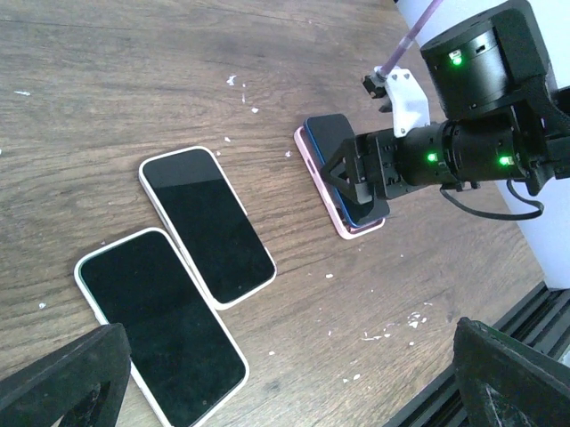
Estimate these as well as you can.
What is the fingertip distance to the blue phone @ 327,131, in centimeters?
37.4 cm
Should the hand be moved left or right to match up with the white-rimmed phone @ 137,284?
left
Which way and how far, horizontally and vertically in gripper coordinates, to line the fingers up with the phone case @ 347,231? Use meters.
0.068 m to the right, 0.117 m down
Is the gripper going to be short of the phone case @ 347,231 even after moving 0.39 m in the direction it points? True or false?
false
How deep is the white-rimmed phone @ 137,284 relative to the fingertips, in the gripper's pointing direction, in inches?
5.9 in
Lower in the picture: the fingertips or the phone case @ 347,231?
the fingertips
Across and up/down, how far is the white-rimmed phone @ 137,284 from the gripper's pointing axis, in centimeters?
11.8 cm to the left, 8.9 cm down
